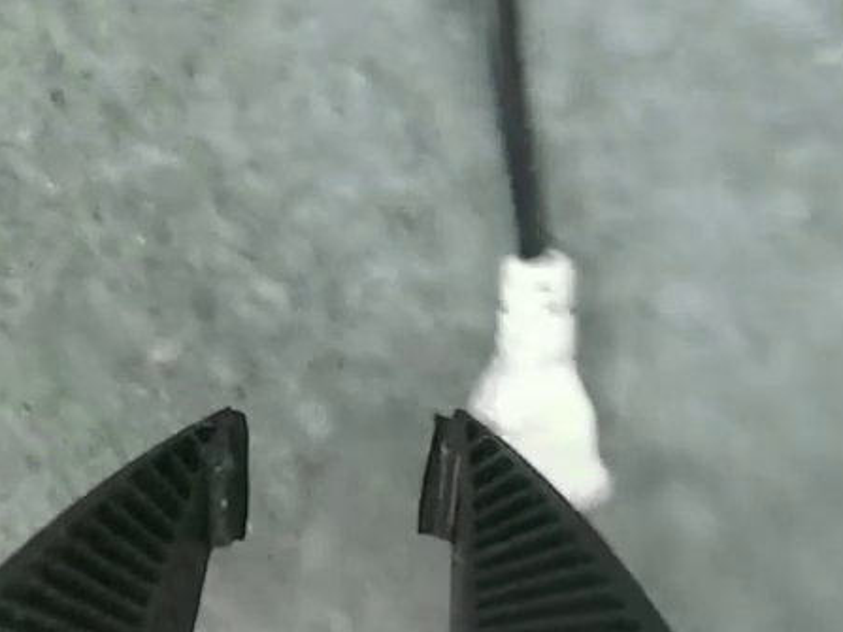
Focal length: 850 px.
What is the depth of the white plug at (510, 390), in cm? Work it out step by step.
True size ≈ 1.7 cm
Edge pixels: (472, 398), (579, 378)
Size in the image = sqrt((579 - 472)^2 + (398 - 378)^2) = 109 px
Distance = focal length * true size / size in the image = 850 * 1.7 / 109 = 13.3 cm
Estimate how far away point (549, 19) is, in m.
0.116
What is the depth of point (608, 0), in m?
0.113
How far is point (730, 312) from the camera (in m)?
0.126
